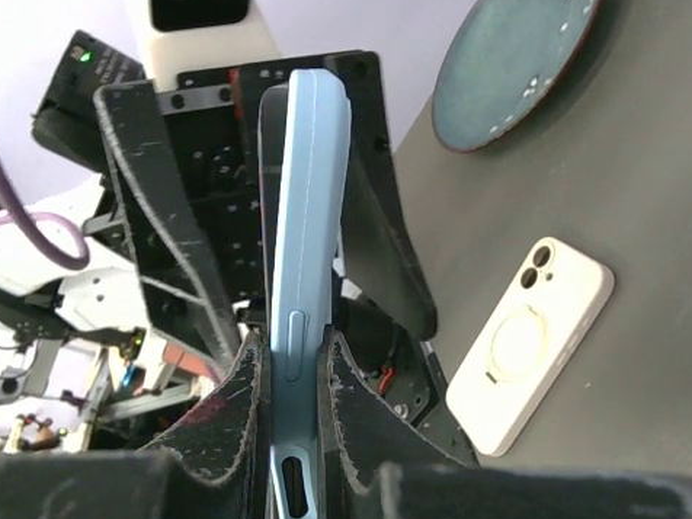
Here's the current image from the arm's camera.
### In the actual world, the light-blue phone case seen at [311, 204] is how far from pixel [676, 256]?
29cm.

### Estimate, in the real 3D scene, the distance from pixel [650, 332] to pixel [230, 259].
24cm.

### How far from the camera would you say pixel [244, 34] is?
24cm.

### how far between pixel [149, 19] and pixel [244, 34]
4cm.

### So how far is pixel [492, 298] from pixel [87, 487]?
45cm.

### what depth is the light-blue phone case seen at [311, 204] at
12cm.

